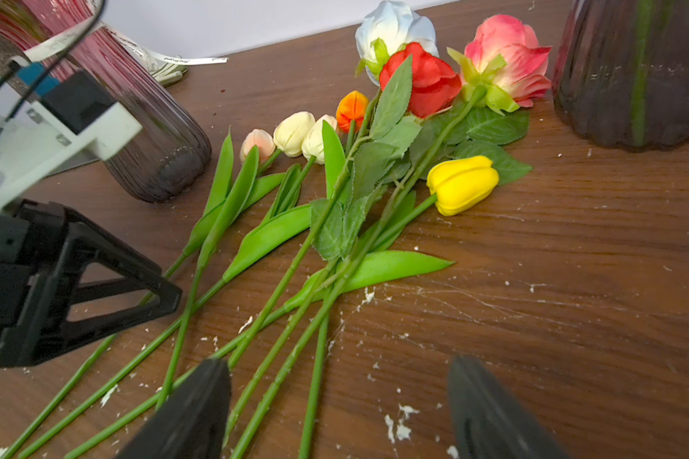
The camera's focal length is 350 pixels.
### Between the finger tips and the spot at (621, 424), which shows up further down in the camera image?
The spot at (621, 424)

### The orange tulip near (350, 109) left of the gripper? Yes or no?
No

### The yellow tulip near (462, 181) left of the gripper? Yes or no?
No

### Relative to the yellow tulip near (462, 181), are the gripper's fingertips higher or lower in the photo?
Lower

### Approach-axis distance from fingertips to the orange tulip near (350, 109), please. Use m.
0.260 metres

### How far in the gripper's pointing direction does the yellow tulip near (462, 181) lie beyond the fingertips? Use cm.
14.2 centimetres

